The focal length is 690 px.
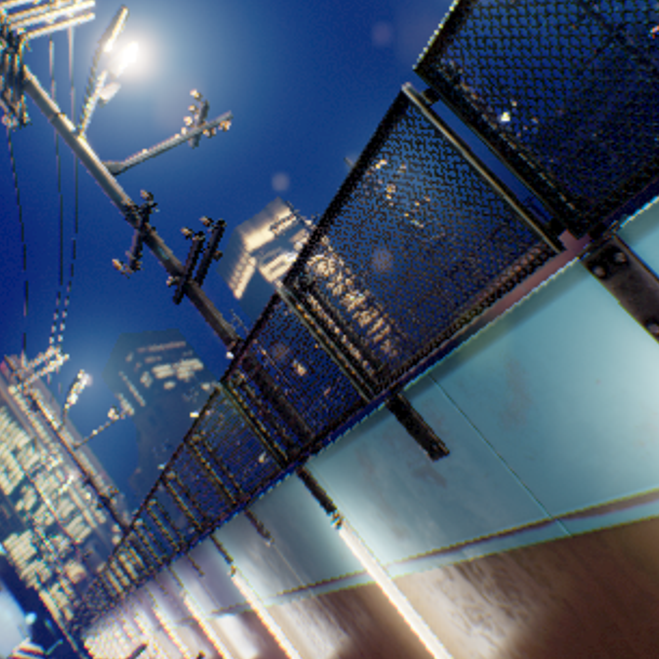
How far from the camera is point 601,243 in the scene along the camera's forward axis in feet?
10.9

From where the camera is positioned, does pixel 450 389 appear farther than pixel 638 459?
Yes

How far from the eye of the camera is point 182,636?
20.6 m

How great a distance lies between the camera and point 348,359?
5.46 metres

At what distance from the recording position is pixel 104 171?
30.3ft

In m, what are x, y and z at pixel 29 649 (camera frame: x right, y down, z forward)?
(-22.43, 23.04, 56.19)

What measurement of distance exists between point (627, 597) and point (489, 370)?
1.78 m

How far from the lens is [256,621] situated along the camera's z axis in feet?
43.2

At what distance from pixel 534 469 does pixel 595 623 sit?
1.39m

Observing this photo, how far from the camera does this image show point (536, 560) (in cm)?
546

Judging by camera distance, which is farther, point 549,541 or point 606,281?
point 549,541

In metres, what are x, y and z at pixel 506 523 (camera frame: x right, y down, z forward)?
(1.30, 1.36, 5.41)

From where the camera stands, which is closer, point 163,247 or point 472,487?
point 472,487

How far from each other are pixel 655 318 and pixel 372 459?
11.4 feet

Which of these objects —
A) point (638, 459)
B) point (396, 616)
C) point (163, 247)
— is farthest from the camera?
point (163, 247)

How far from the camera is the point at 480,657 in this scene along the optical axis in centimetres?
710

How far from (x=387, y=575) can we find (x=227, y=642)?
32.7 feet

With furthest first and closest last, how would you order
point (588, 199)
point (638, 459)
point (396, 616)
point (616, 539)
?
point (396, 616) > point (616, 539) > point (638, 459) > point (588, 199)

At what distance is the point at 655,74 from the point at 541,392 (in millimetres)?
15055

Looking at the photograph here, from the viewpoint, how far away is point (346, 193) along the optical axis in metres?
4.35

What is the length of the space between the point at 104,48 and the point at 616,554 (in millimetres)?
8699

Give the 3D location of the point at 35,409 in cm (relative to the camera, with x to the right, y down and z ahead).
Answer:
(-974, 240, 2361)

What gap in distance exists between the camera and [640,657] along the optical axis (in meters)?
5.19
